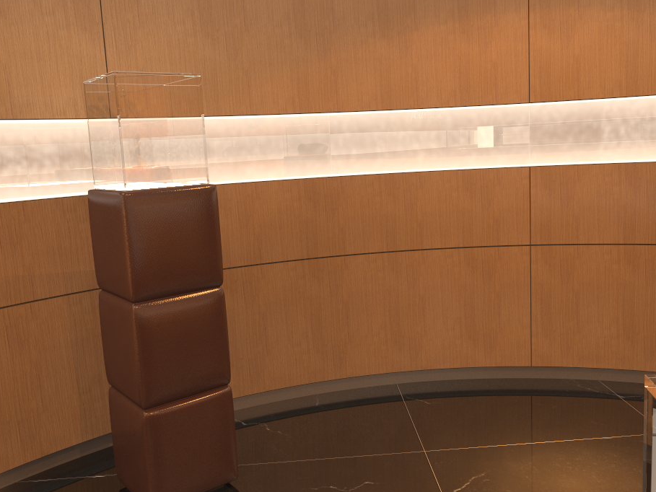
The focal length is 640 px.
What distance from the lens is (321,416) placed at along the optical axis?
3957mm

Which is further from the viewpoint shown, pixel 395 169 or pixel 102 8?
pixel 395 169

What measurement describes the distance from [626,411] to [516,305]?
35.8 inches

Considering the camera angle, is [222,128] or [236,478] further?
[222,128]

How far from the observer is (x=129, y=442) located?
300cm

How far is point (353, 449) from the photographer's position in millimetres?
3510

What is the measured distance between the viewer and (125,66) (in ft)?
11.5

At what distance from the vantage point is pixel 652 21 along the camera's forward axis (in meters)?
3.78

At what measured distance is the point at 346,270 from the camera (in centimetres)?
418

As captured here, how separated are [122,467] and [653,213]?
3376 millimetres

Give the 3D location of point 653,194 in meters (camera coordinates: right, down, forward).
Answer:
(2.02, -0.32, 3.93)

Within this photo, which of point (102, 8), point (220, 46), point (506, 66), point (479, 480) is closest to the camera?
point (479, 480)

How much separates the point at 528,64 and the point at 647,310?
174cm

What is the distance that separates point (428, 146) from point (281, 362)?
1.69 m

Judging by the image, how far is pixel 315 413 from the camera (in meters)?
4.01

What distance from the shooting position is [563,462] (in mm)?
3252

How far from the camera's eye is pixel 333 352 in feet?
13.9

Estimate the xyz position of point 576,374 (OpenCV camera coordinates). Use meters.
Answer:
(1.68, 0.87, 4.32)

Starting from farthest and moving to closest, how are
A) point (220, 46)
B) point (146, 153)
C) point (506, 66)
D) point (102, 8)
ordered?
point (506, 66) → point (220, 46) → point (102, 8) → point (146, 153)

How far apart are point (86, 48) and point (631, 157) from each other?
3.25 meters

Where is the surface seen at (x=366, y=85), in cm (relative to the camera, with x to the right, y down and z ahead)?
(24, -102, 403)

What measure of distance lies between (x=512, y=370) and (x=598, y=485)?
1.40 metres

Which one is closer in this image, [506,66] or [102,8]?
[102,8]
